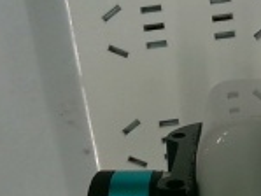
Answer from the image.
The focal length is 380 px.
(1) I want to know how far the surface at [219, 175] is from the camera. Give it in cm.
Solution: 7.4 cm
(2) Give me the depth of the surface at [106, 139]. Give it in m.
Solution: 0.149 m
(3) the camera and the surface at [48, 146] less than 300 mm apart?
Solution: yes
